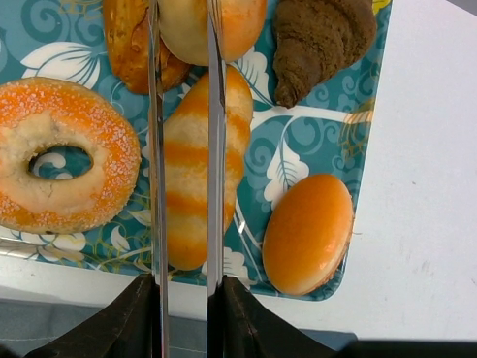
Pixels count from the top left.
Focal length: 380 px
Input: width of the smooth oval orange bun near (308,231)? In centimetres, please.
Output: 5.5 cm.
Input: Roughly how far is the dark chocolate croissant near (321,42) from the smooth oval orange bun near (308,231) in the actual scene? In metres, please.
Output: 0.121 m.
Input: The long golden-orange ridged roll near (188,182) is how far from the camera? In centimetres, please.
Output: 22.1 cm.
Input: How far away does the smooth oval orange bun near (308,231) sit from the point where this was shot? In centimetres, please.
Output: 24.3 cm.
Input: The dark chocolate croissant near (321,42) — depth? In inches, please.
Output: 9.5 in.
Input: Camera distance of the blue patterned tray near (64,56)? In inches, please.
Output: 8.9 in.
